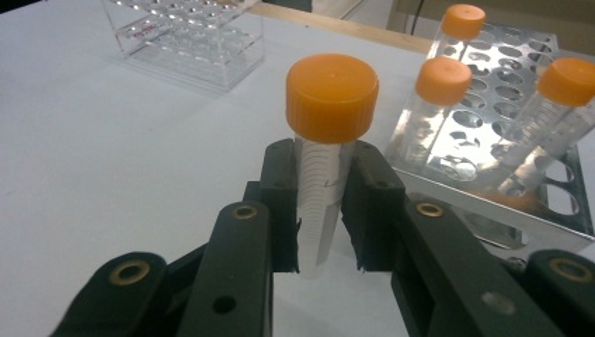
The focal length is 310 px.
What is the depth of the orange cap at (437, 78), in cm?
12.3
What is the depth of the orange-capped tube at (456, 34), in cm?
17.4
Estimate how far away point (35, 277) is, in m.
0.187
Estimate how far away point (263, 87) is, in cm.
33.8
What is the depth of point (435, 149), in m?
0.172
